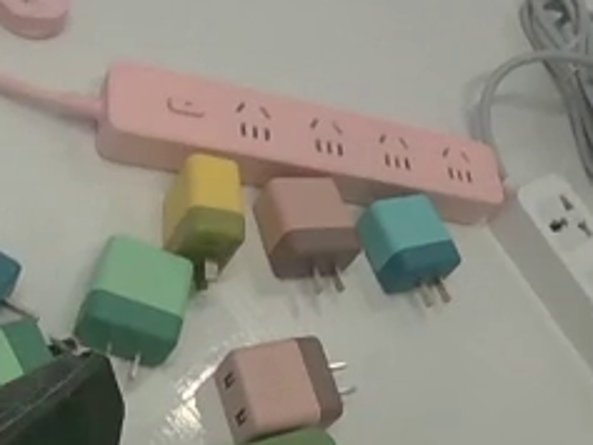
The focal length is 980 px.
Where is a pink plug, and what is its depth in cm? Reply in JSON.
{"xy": [278, 388], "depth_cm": 42.8}
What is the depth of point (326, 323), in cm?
49.1
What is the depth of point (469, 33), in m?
0.68
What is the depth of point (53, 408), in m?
0.12
